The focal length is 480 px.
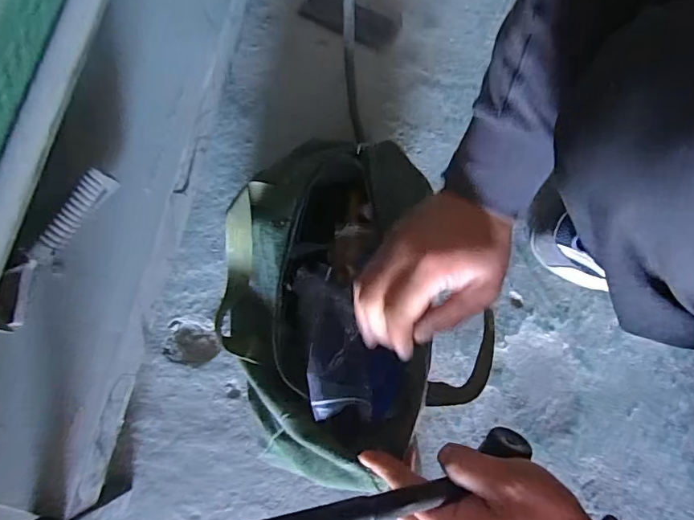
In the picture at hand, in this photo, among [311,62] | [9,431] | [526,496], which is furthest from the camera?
[311,62]

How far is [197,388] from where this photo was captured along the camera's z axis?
21.20 inches

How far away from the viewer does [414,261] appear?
0.33m

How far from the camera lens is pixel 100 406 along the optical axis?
1.376 ft

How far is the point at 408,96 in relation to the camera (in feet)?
2.00

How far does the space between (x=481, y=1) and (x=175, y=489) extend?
0.70 m

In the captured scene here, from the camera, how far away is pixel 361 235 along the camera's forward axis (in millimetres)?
538

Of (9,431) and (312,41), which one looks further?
(312,41)

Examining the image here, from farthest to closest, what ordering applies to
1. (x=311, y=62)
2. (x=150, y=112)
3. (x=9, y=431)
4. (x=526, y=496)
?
(x=311, y=62), (x=150, y=112), (x=9, y=431), (x=526, y=496)

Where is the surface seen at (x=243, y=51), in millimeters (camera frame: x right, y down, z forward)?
(-134, -271, 626)

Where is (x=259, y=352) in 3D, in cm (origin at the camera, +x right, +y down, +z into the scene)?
(-8.1, 8.6, 44.9)

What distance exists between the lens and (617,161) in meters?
0.20

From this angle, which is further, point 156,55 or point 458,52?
point 458,52

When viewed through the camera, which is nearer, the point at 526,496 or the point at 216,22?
the point at 526,496

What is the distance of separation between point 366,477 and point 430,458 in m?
0.17

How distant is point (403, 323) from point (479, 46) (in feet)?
1.48

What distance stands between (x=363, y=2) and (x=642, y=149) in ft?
1.74

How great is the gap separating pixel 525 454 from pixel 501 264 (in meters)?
0.13

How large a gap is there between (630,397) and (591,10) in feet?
1.41

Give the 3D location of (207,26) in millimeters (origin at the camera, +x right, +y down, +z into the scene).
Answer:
(-144, -242, 500)

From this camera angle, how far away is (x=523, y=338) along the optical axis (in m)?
0.55

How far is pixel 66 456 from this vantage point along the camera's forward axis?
404 millimetres

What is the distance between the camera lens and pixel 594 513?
511mm
